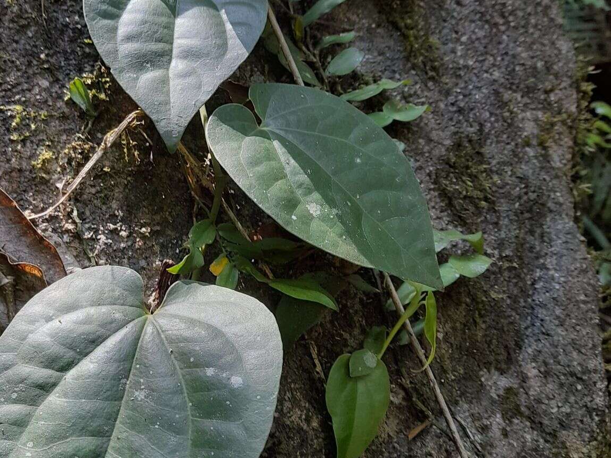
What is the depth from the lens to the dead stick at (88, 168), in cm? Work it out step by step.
Edges: (31, 221), (142, 111)
Physical span parallel to the image plane ~ 6.6 cm
Span in pixels = sqrt((142 - 31)**2 + (221 - 111)**2) = 156 px
Focal length ~ 870 px
Distance from the camera = focal length * physical span / span in pixels = 870 * 6.6 / 156 = 36.8 cm
